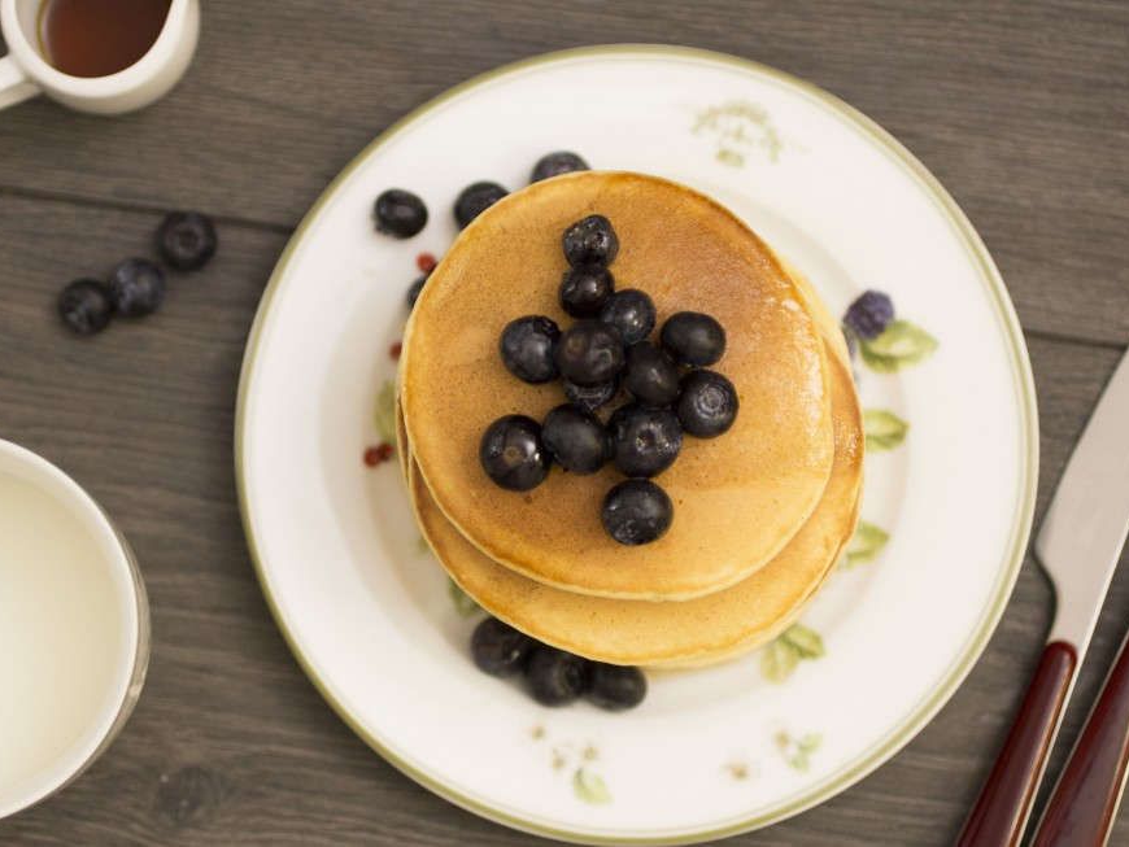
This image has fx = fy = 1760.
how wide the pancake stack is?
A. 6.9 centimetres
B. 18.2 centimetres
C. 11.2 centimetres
C. 11.2 centimetres
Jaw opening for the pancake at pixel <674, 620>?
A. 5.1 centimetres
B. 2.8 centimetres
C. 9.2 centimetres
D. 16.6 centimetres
C. 9.2 centimetres
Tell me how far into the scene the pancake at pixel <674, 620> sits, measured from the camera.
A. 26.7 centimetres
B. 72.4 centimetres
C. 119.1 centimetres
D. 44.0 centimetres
D. 44.0 centimetres
